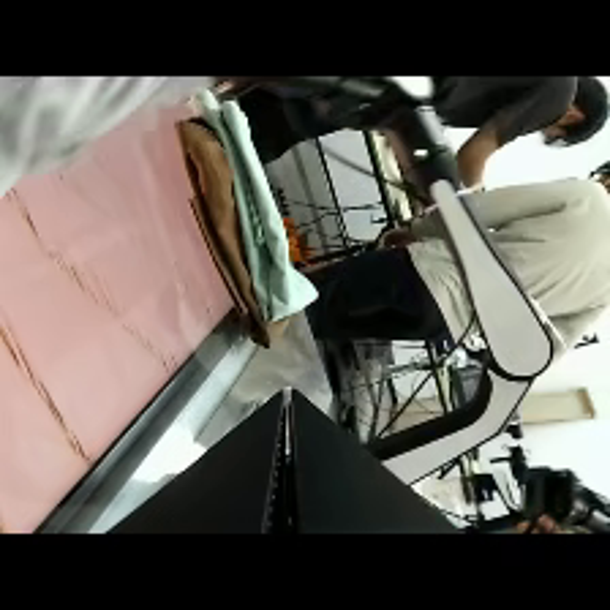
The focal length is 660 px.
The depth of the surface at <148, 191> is 76.2 cm.
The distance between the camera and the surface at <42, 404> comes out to 53.1 cm.
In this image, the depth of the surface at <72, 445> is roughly 55.4 cm.
